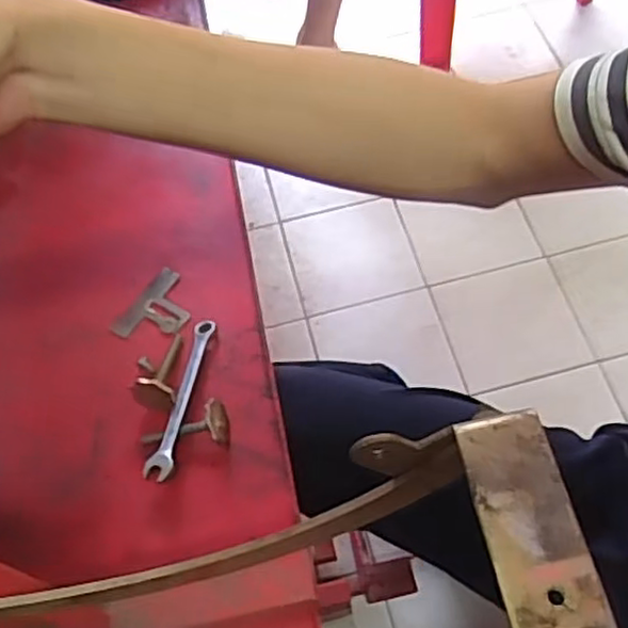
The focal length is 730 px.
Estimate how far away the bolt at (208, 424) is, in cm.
52.6
